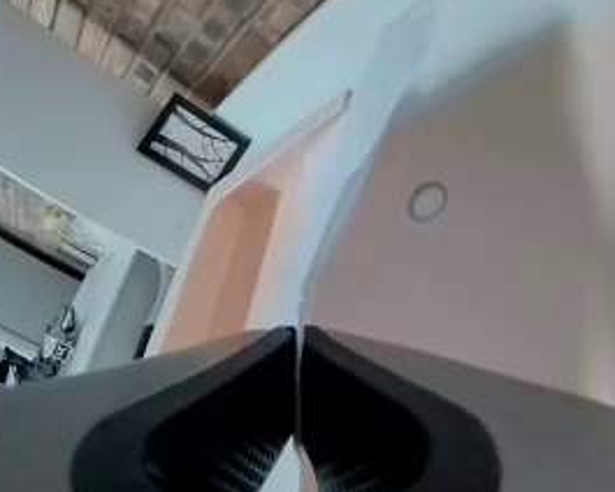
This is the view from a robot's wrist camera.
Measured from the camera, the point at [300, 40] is 16 in away.
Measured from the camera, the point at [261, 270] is 14 in away.
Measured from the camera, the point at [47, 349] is 44 in away.
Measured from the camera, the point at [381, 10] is 13 in away.
